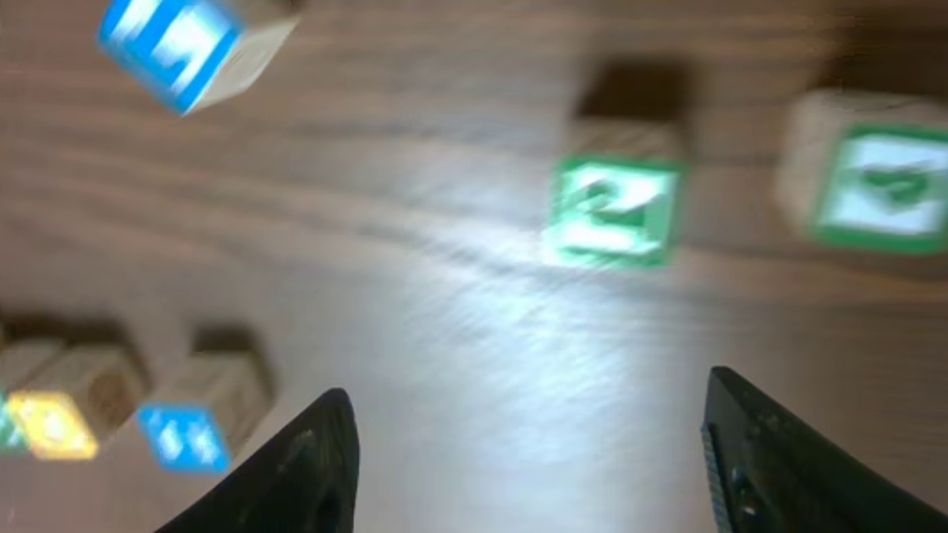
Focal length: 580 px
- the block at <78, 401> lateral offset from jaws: 16.8cm to the left
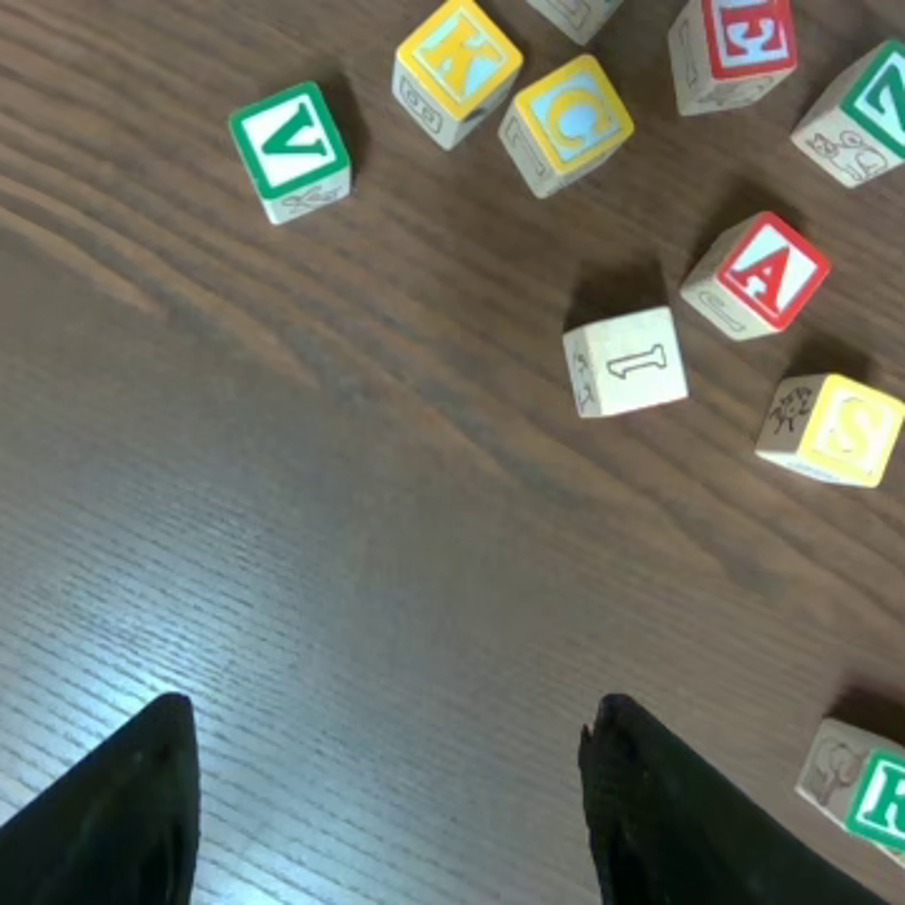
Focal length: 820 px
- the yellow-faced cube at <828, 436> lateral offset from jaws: 14.4cm to the right
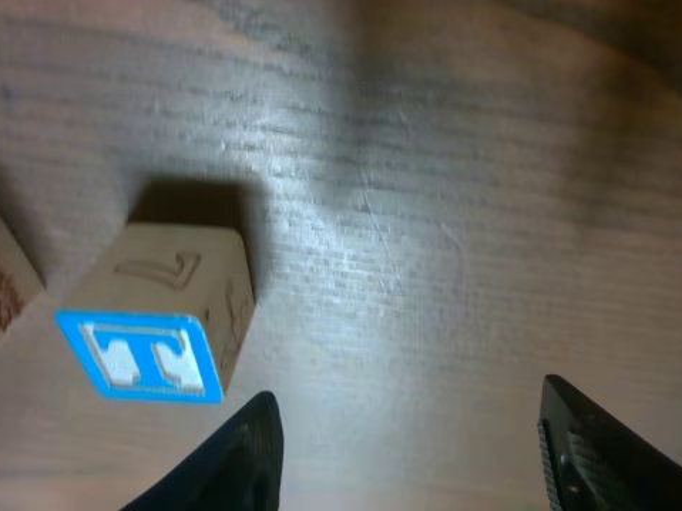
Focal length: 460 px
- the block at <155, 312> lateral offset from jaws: 4.8cm to the left
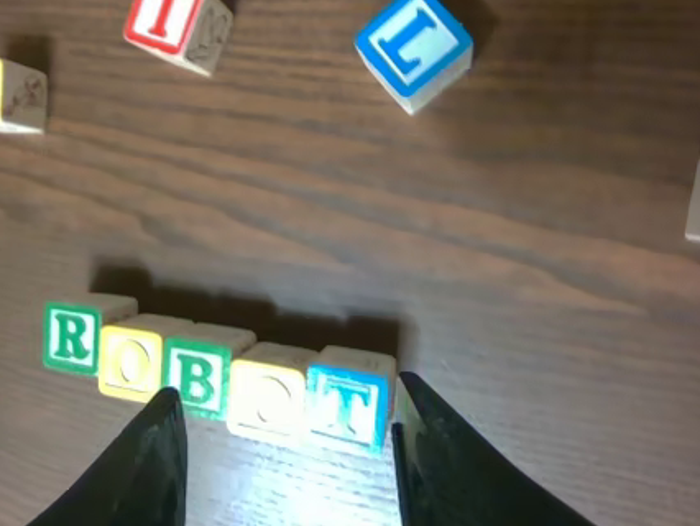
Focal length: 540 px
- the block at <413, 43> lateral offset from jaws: 4.7cm to the right
